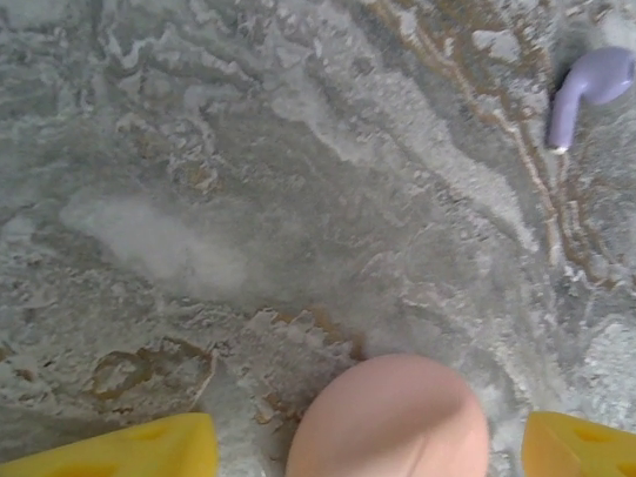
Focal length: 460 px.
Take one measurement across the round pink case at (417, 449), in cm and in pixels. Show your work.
True size ≈ 4.5 cm
Edges: (290, 449), (488, 449)
Apparent size = 488 − 290 = 198 px
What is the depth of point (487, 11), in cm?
11.8
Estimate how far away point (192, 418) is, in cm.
8.4
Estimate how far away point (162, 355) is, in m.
0.09
